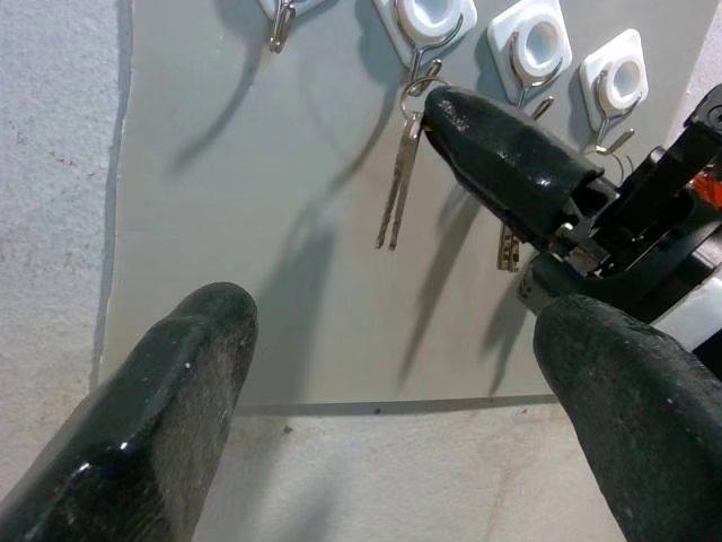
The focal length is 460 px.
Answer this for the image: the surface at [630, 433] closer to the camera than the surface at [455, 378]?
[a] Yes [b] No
a
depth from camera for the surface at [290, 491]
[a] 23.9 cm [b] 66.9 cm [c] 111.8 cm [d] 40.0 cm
a
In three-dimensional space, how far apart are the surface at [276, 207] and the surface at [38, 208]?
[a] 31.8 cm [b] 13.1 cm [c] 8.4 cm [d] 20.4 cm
c
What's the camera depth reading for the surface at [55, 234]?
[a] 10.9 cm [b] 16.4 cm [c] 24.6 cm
b
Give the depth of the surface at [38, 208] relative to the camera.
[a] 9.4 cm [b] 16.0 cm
b
